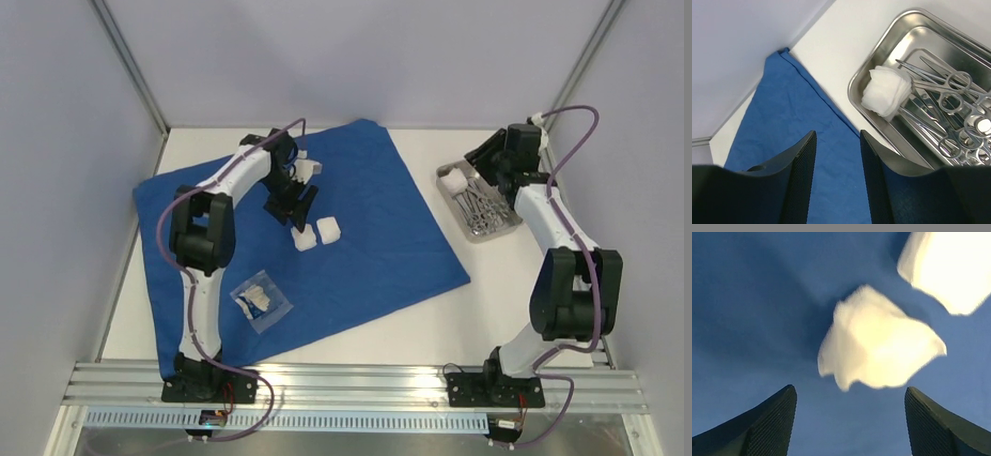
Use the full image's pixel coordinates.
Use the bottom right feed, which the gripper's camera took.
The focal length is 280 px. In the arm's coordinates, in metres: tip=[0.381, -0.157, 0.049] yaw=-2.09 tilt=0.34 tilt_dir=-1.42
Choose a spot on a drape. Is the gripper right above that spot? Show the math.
Drape: at (704, 287)
Spot straight below the gripper: (843, 375)
Offset right in the image ≈ -0.059 m
Offset up in the image ≈ 0.055 m
Image right, in the arm's axes = (cos(yaw), sin(yaw)) = (cos(-2.09), sin(-2.09)) = (-0.496, -0.868)
Image up, in the arm's axes = (-sin(yaw), cos(yaw)) = (0.868, -0.496)
Move = offset right × image right + offset up × image up = -0.059 × (-0.496, -0.868) + 0.055 × (0.868, -0.496) = (0.077, 0.024) m
New position = tip + move = (0.381, -0.157) + (0.077, 0.024) = (0.458, -0.133) m
Distance to move = √(0.077² + 0.024²) = 0.081 m
Lined up (within 0.02 m)? 0.081 ≥ 0.02, so no
